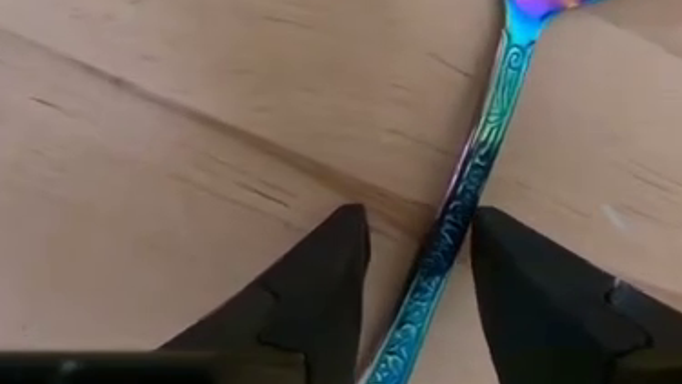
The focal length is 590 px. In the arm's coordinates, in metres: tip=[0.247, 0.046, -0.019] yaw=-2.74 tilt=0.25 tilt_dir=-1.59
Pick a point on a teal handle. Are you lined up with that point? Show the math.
Teal handle: at (471, 177)
Where the gripper would land: (424, 225)
Offset right in the image ≈ 0.006 m
Offset up in the image ≈ 0.011 m
Image right, in the arm's axes = (cos(yaw), sin(yaw)) = (cos(-2.74), sin(-2.74)) = (-0.920, -0.391)
Image up, in the arm's axes = (-sin(yaw), cos(yaw)) = (0.391, -0.920)
Move = offset right · image right + offset up · image up = 0.006 · (-0.920, -0.391) + 0.011 · (0.391, -0.920) = (-0.001, -0.012) m
New position = tip + move = (0.247, 0.046) + (-0.001, -0.012) = (0.246, 0.034) m
Length of the move = √((-0.001)² + (-0.012)²) = 0.012 m
Lined up (within 0.02 m)? 0.012 < 0.02, so yes
